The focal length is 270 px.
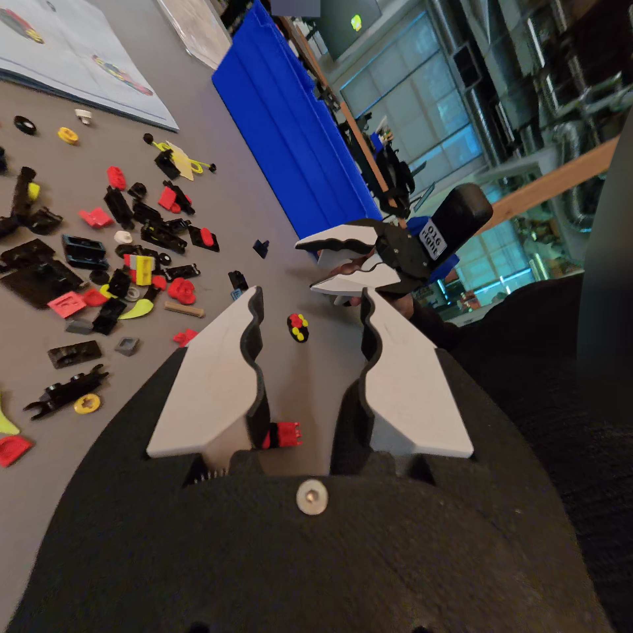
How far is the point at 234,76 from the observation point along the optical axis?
0.349 metres

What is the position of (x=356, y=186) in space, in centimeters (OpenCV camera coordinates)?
(7.9, -25.8, 52.6)

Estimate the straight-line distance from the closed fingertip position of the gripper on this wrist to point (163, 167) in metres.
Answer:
0.166

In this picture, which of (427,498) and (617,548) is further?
(617,548)

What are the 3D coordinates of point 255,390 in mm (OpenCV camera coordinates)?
(-18, 21, 76)

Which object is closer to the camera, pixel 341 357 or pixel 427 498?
pixel 427 498

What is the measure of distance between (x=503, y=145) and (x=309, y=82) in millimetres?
5806

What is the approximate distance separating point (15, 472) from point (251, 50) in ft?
1.479

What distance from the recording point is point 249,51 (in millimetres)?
330

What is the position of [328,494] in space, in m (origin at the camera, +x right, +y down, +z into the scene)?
(0.002, 0.034, 0.051)

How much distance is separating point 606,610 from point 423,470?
7.17 inches

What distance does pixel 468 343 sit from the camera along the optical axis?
1.152ft

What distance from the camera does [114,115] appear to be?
7.58 inches

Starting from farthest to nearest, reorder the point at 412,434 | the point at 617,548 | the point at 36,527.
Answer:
the point at 617,548 > the point at 36,527 > the point at 412,434

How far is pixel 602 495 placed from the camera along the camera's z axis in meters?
0.161

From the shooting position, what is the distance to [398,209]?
5.098 ft

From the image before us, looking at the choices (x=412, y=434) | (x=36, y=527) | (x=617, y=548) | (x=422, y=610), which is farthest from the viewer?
(x=617, y=548)

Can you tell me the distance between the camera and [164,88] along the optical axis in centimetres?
26.0

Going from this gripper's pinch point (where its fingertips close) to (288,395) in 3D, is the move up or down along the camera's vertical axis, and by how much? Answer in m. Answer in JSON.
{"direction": "down", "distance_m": 0.081}

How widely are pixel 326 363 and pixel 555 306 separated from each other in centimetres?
25.1

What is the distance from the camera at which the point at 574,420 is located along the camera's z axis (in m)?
0.193

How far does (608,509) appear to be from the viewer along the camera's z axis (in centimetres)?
15.5

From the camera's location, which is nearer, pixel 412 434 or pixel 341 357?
pixel 412 434

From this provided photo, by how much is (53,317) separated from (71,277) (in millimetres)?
19

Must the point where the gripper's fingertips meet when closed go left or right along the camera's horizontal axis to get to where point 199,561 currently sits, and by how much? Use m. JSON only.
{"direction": "left", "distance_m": 0.019}

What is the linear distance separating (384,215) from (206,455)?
5341 mm

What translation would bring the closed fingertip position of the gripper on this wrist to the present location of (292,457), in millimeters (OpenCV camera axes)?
(-18, 120, 45)
